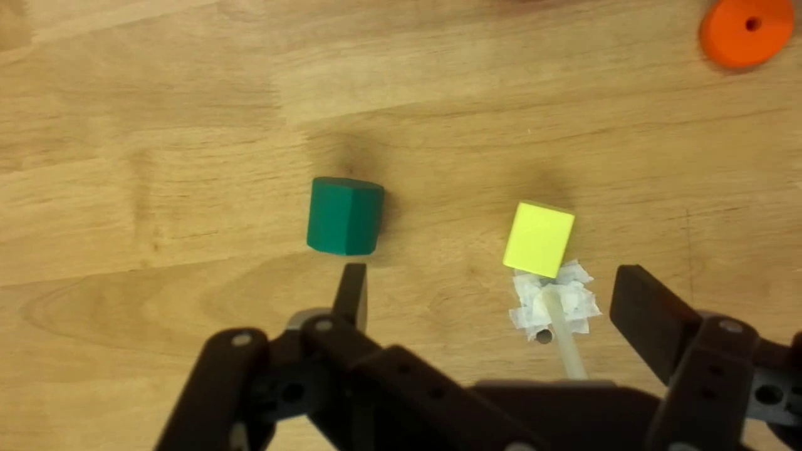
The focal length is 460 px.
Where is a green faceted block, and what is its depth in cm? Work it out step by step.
Location: (346, 217)
Opposite edges: (309, 213), (382, 220)
Size in the image = √((382 − 309)² + (220 − 213)²) = 73 px
Physical size ≈ 4.0 cm
Depth = focal length × physical size / size in the image = 460 × 4.0 / 73 = 25.2 cm
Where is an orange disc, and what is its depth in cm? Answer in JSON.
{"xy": [747, 32], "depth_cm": 22.0}
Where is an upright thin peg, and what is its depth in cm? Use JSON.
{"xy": [565, 342], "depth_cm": 21.6}
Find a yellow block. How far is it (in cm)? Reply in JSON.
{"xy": [539, 239], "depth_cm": 23.2}
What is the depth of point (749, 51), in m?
0.221
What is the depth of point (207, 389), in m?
0.091
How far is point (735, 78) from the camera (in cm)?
23.3
